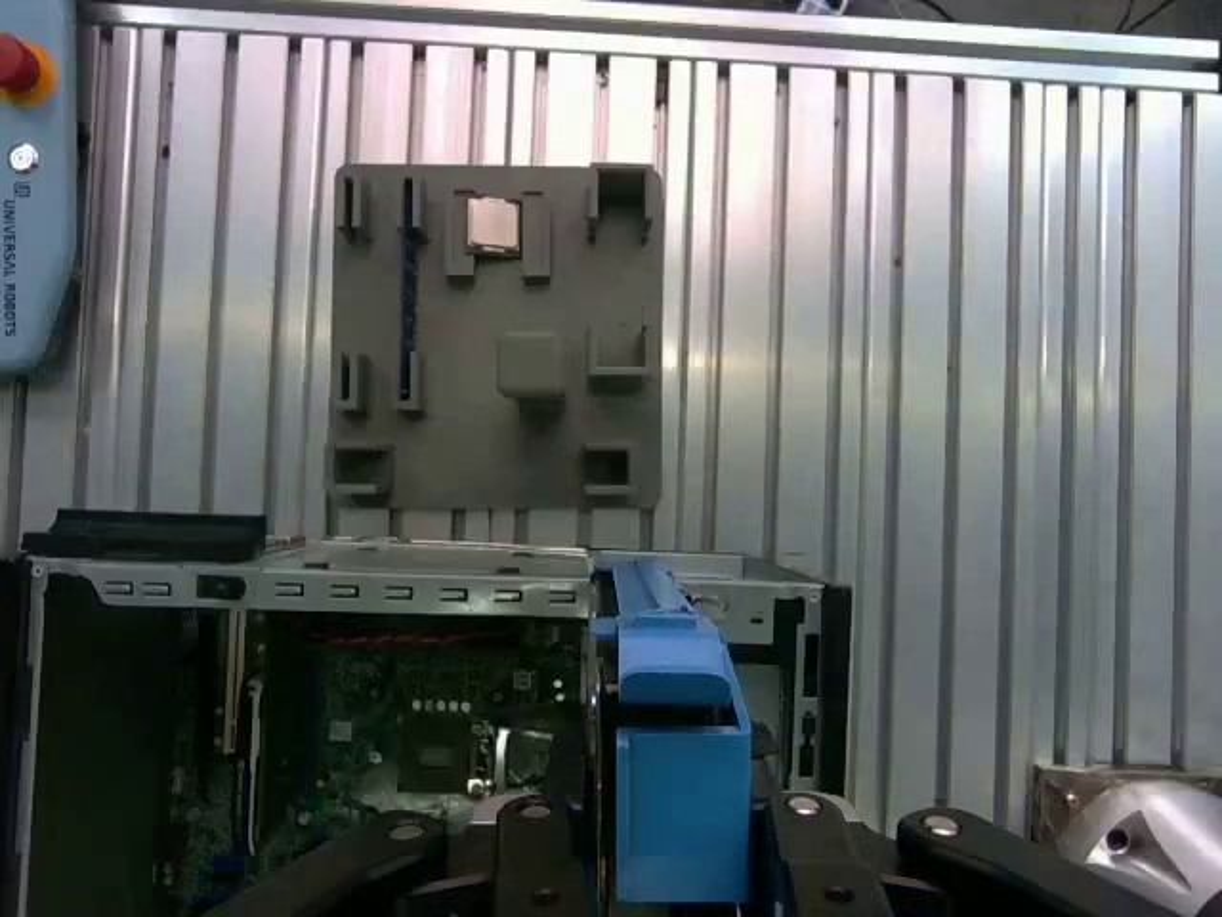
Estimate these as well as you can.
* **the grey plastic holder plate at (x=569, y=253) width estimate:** 21 centimeters
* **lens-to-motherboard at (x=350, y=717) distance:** 46 centimeters
